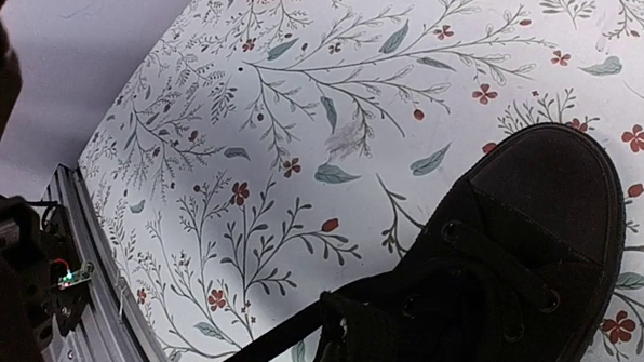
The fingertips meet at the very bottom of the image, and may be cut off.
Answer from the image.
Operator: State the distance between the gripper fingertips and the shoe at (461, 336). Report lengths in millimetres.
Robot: 43 millimetres.
